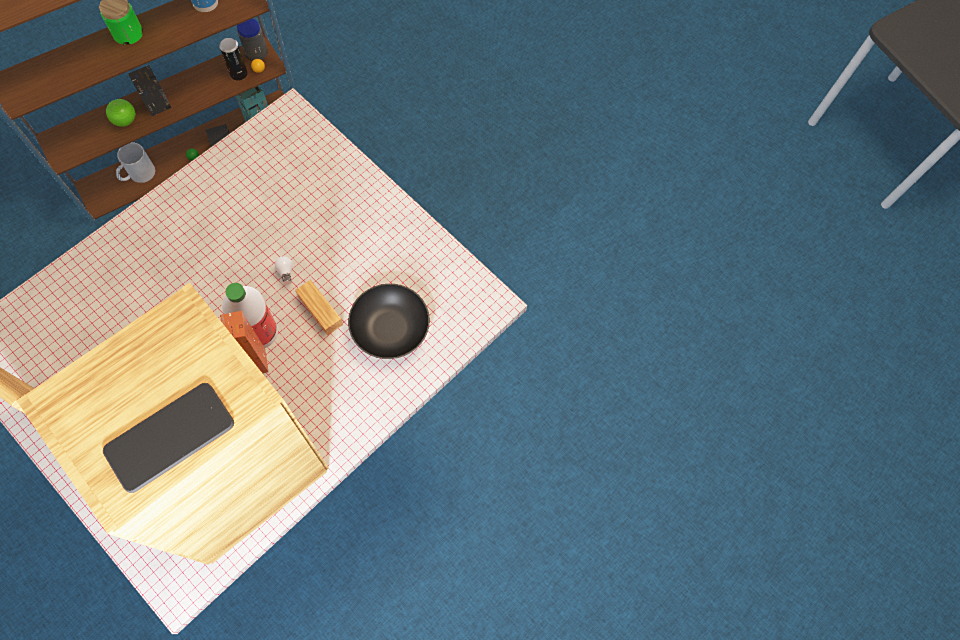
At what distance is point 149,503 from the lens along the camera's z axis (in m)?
0.938

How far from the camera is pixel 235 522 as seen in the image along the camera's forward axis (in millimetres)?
1232

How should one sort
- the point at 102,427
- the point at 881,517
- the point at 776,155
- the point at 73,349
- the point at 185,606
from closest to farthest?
the point at 102,427 < the point at 185,606 < the point at 73,349 < the point at 881,517 < the point at 776,155

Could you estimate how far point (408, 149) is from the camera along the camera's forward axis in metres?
2.683

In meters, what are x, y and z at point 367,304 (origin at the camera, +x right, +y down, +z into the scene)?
(-0.208, -0.029, 1.484)

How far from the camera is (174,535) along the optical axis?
1080 millimetres

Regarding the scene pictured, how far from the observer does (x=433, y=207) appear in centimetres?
260.6

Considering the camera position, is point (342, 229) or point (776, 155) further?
point (776, 155)

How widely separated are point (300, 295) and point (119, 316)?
335 millimetres

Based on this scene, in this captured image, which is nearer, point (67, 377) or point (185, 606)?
point (67, 377)

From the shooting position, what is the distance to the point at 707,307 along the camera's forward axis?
251.8 cm

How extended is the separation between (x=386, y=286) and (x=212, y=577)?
57.6cm

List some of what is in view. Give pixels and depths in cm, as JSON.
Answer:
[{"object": "block", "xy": [319, 307], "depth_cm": 146.3}, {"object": "bottle", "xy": [251, 311], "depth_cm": 133.3}]

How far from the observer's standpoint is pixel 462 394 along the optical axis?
237.9 cm

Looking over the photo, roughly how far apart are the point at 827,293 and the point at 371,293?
5.555 feet

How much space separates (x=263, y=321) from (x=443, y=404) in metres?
1.052

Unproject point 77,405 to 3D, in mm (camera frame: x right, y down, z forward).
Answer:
(-490, 104, 976)

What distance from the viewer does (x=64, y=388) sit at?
984mm
